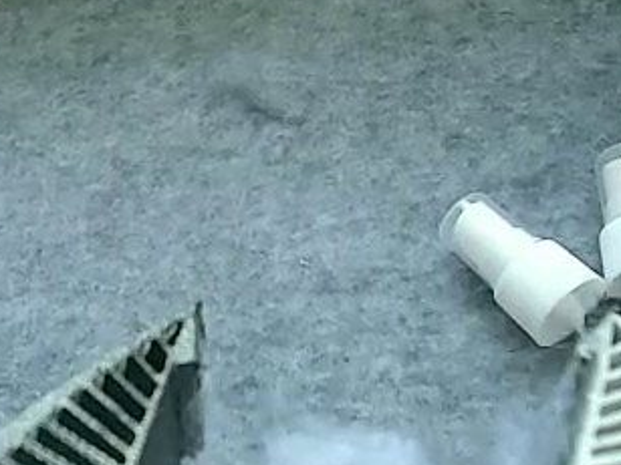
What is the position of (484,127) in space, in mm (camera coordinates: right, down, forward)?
(54, -33, 287)

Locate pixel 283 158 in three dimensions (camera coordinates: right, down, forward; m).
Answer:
(-0.009, -0.024, 0.293)

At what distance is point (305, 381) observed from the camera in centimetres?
24.5

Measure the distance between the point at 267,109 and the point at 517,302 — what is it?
0.12m

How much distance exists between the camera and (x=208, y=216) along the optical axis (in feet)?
0.93

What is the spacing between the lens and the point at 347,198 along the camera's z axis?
279mm

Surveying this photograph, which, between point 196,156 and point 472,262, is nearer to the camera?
point 472,262

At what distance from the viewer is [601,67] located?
0.29 meters

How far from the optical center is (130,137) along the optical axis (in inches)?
12.16

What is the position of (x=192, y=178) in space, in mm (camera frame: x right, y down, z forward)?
(-38, -18, 294)

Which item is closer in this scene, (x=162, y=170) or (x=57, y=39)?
(x=162, y=170)

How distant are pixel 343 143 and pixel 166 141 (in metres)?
0.06

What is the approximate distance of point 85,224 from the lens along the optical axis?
0.949 feet

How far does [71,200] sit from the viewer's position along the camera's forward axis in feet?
0.97

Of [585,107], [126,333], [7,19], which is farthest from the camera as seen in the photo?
[7,19]

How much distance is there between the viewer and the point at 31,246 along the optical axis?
0.29 meters

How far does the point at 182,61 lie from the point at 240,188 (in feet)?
0.22

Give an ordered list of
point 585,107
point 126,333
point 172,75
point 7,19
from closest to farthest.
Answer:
point 126,333 → point 585,107 → point 172,75 → point 7,19

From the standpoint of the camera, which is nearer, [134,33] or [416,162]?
[416,162]

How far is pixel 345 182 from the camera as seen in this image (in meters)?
0.28

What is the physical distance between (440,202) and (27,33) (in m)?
0.18

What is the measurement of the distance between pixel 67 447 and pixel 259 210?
18.2 cm

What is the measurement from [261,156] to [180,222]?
35 millimetres
